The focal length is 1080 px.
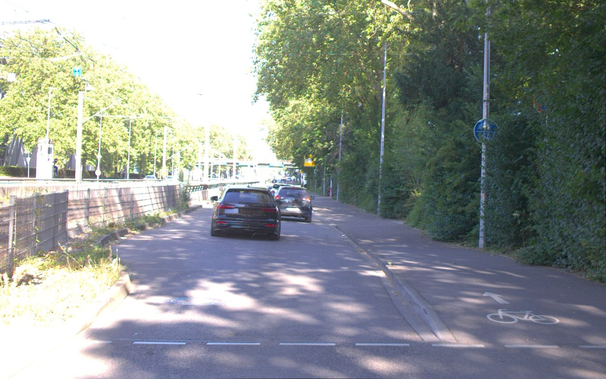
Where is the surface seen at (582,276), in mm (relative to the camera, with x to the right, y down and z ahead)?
(4648, 1488, 17832)

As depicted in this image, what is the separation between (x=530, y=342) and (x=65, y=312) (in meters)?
4.80

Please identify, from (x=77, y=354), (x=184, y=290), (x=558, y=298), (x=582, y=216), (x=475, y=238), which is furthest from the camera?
(x=475, y=238)

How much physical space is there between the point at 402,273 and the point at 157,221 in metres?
15.3

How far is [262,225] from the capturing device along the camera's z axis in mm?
27921

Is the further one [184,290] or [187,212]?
[187,212]

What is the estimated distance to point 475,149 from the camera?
27919 millimetres

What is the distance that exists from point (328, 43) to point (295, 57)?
299 inches

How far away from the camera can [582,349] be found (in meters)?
10.1

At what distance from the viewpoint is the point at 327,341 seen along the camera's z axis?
10.8 m

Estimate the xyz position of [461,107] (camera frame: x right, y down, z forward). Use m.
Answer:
(4.41, -2.13, 29.64)

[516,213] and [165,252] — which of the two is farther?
[516,213]

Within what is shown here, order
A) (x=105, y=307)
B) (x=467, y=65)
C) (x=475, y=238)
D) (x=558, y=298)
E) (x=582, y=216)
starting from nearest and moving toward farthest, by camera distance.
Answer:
(x=105, y=307)
(x=558, y=298)
(x=582, y=216)
(x=475, y=238)
(x=467, y=65)

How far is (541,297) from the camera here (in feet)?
46.0

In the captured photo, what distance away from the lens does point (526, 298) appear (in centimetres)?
1385

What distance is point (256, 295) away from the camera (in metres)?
14.8

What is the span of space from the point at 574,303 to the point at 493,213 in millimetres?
11718

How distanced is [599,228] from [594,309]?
461 cm

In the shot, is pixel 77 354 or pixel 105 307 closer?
pixel 77 354

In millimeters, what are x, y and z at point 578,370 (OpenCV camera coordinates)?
(2304, 1520, 8973)

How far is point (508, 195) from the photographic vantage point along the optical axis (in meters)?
24.4

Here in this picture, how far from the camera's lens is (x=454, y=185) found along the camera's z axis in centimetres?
2907

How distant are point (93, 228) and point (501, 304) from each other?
538 inches
